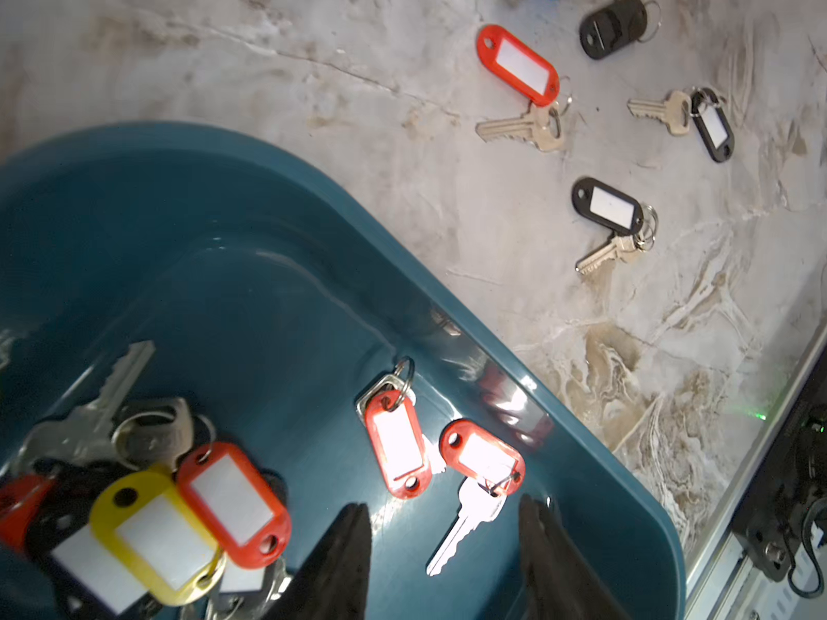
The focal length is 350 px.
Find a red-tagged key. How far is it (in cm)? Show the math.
Position in the image: (506, 55)
Edge pixels: (478, 35), (557, 95)
Span in pixels = √((557 − 478)² + (95 − 35)²) = 99 px
Physical span ≈ 4.9 cm
Distance from the camera = focal length × physical span / span in pixels = 350 × 4.9 / 99 = 17.3 cm
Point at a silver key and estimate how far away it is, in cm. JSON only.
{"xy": [481, 507], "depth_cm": 17.4}
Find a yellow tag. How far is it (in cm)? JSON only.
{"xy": [148, 528], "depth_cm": 11.6}
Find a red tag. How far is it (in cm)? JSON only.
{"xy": [478, 455], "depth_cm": 16.7}
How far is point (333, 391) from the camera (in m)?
0.15
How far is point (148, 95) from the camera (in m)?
0.12
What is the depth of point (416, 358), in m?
0.16
